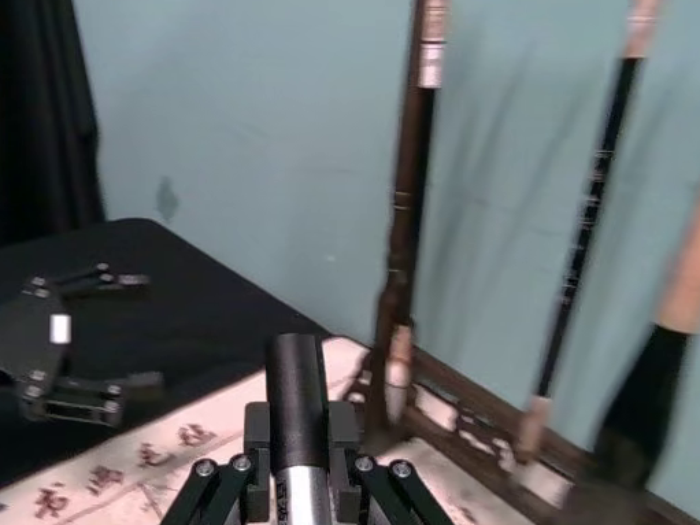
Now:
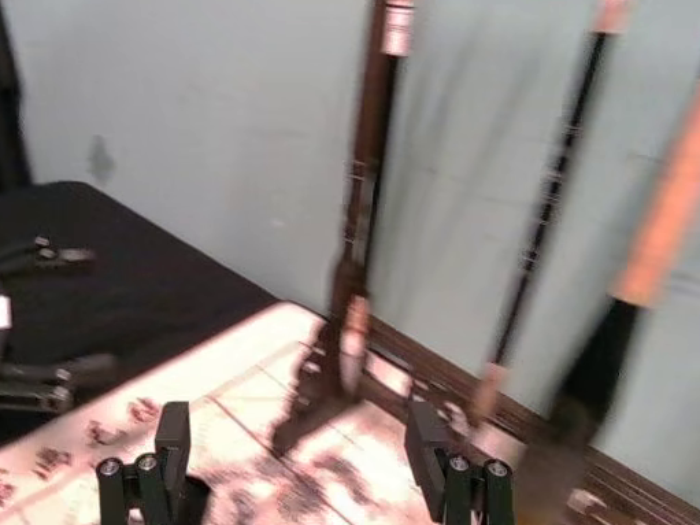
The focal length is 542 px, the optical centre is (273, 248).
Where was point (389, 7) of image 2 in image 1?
[424, 44]
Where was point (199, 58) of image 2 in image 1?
[257, 100]
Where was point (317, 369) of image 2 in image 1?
[361, 399]
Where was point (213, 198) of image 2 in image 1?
[268, 233]
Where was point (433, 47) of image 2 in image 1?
[479, 82]
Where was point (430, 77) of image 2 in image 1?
[477, 112]
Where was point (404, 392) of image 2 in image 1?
[451, 427]
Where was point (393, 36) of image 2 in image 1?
[428, 70]
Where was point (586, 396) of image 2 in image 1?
[633, 430]
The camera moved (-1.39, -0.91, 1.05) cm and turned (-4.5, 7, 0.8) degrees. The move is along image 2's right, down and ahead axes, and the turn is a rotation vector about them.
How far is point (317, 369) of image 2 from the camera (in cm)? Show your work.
Same point in image 1: (361, 399)
Lens distortion: small
Corrected for the turn = (361, 399) rotated by (4.5, -7, -0.8) degrees = (295, 352)
Shift in x = 295 - 317 = -22 px
Pixels from centre = 295 - 273 = 22 px
Depth = (focal length · move right - pixels from centre · move ahead) / shift = (542 · (-1.39) - 22 · 1.05) / (-22) = (-753.38 - 23.1) / (-22) = -776.48 / (-22) = 35.3 cm
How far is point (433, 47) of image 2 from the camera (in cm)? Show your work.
Same point in image 1: (479, 82)
Lens distortion: small
Corrected for the turn = (479, 82) rotated by (4.5, -7, -0.8) degrees = (408, 39)
Shift in x = 408 - 433 = -25 px
Pixels from centre = 408 - 273 = 135 px
Depth = (focal length · move right - pixels from centre · move ahead) / shift = (542 · (-1.39) - 135 · 1.05) / (-25) = (-753.38 - 141.75) / (-25) = -895.13 / (-25) = 35.8 cm
